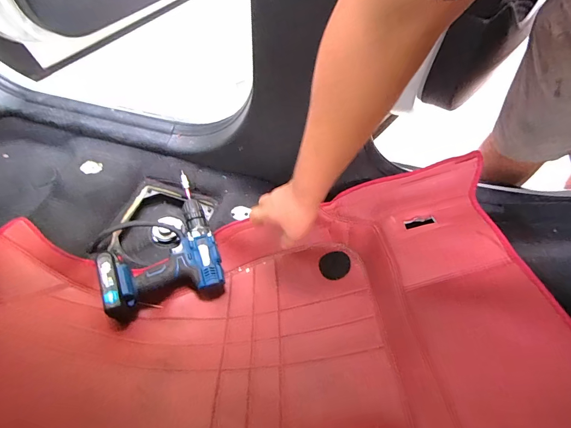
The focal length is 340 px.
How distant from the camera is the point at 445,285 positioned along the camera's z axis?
1.637ft

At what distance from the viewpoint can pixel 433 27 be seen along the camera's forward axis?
0.946 ft

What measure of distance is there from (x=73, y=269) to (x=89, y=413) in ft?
0.89

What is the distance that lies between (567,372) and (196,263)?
0.55 meters

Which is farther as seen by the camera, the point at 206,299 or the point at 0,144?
the point at 0,144

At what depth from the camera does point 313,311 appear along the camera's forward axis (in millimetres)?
584

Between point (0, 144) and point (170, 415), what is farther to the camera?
point (0, 144)

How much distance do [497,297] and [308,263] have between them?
311 mm

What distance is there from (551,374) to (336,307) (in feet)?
0.94

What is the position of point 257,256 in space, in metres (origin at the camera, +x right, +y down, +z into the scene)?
(-0.057, 0.088, 0.691)

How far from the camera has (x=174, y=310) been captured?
24.84 inches

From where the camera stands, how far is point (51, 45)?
100.0cm

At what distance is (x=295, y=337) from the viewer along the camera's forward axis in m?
0.56

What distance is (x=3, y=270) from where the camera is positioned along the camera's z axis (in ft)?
1.91

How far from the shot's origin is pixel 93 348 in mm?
554

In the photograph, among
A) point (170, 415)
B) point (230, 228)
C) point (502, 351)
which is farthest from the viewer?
point (230, 228)

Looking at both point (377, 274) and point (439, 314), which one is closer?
point (439, 314)

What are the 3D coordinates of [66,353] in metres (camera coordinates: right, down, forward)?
(-0.346, 0.221, 0.535)

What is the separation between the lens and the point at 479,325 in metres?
0.46

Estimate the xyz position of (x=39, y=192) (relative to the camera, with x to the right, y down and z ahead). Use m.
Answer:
(-0.589, -0.050, 0.810)

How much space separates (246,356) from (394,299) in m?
0.26

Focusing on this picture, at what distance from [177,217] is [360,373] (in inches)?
20.10

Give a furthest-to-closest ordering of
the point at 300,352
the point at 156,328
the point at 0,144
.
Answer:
the point at 0,144
the point at 156,328
the point at 300,352
